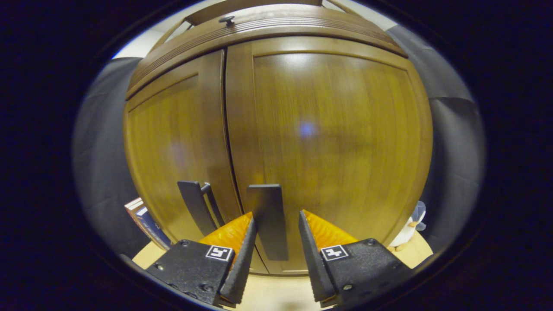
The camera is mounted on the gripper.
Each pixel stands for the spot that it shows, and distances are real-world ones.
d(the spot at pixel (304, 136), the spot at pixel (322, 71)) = 8.7 cm.
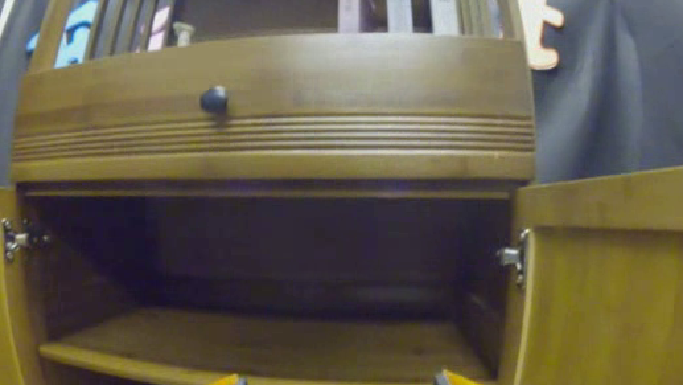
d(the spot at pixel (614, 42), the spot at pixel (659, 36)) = 18.5 cm.
